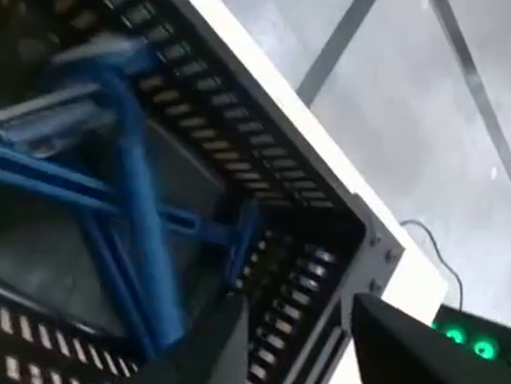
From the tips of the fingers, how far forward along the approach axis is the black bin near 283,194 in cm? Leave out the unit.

7.8

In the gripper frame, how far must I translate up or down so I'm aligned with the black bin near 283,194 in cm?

up by 0.7

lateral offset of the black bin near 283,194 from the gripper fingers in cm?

left by 0.3

